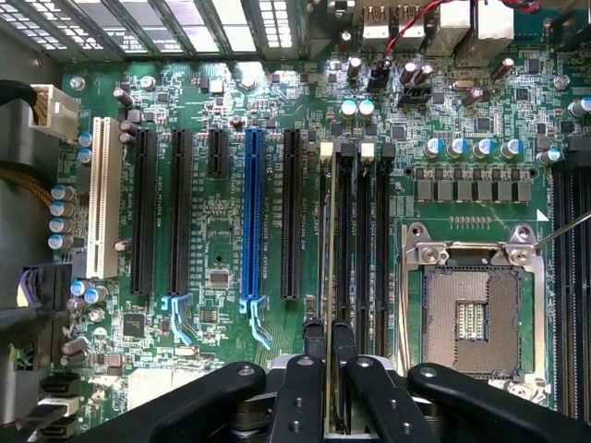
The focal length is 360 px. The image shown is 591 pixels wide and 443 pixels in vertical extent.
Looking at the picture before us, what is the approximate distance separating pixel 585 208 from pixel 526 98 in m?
0.066

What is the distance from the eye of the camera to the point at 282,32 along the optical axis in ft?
0.586

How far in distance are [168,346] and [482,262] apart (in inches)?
6.94

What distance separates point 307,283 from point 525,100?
0.511 feet

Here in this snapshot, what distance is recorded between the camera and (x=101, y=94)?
209 mm

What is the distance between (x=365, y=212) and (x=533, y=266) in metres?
0.093

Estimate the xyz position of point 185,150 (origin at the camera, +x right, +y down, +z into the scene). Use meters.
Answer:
(-0.060, -0.041, 0.199)

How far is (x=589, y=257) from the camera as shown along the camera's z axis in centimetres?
18.7

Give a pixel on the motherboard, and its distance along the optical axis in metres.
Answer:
[222,257], 0.201 metres

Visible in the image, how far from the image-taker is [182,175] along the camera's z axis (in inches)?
7.82

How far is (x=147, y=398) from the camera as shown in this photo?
193 millimetres

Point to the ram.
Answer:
(331, 230)

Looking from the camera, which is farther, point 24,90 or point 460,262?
point 460,262

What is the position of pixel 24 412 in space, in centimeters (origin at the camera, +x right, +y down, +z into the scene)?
(-14.6, 10.1, 19.4)

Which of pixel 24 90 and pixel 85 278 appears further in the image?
pixel 85 278

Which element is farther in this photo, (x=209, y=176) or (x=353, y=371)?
(x=209, y=176)

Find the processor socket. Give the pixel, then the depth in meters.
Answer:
(471, 319), 0.190 meters

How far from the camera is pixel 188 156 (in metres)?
0.201

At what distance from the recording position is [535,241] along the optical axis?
0.629 ft

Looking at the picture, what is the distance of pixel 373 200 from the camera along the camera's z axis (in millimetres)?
196
